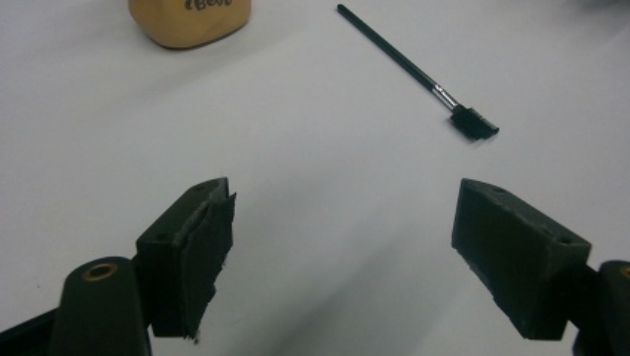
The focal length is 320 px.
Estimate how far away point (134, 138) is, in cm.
18.1
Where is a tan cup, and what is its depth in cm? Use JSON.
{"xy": [182, 24], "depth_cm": 20.9}
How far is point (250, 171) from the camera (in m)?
0.17
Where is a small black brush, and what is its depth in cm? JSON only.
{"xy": [468, 122], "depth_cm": 20.4}
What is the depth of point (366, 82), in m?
0.22
